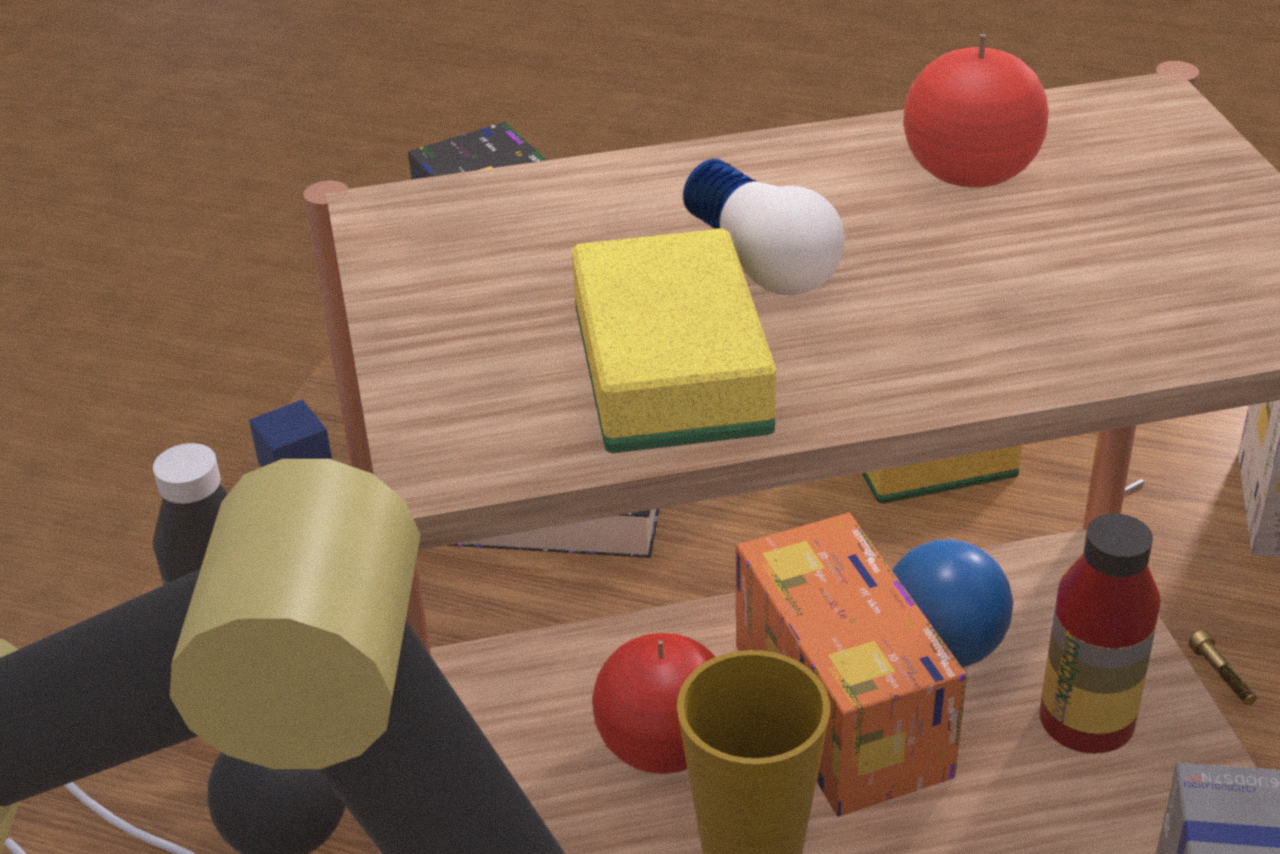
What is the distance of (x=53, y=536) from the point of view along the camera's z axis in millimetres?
2294

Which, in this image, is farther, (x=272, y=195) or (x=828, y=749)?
(x=272, y=195)

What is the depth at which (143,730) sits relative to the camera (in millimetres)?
551

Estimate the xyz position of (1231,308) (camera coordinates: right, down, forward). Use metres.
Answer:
(0.228, -0.046, 0.692)

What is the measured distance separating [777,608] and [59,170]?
2.445 m

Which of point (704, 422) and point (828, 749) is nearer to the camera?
point (704, 422)

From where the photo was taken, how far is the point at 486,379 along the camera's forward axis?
2.207ft

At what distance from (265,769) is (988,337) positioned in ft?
1.293

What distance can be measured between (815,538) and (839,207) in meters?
0.213

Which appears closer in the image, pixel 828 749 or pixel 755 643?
pixel 828 749

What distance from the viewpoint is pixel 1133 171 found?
774mm

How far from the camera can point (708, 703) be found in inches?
32.13

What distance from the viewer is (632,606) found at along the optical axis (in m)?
1.005

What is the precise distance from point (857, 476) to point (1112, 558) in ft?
0.912

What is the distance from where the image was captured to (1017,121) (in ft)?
2.401

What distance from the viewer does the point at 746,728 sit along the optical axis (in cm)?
83.4

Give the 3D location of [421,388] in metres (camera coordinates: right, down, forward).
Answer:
(-0.081, -0.014, 0.670)

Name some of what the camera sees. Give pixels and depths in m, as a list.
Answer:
- ball (271, 807): 0.833 m
